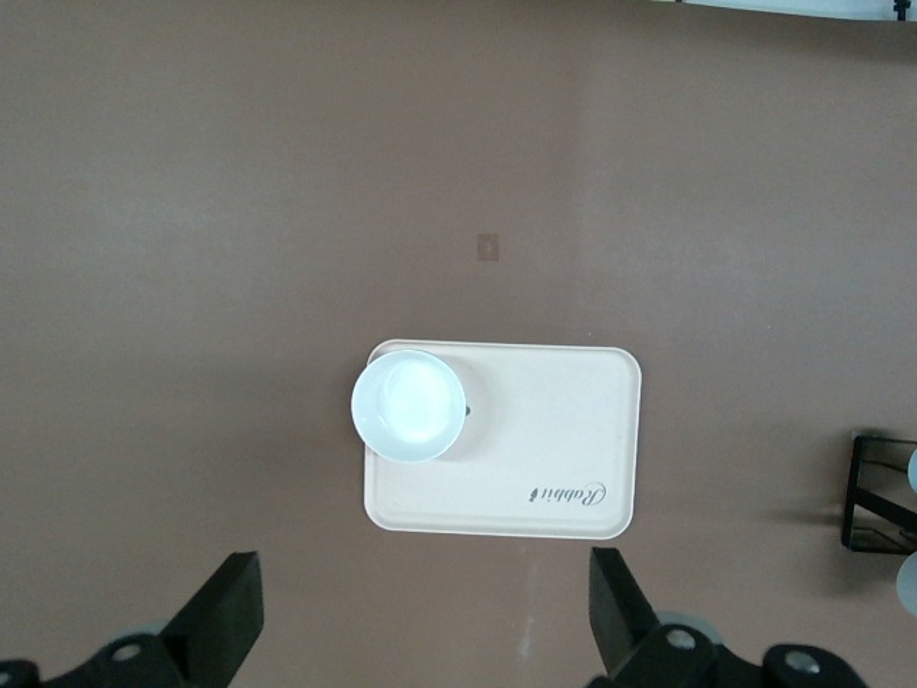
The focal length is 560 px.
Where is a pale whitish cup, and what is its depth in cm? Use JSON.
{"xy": [409, 407], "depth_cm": 61.4}
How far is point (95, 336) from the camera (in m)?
0.635
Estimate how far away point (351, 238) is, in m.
0.619
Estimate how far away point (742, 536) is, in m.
0.633
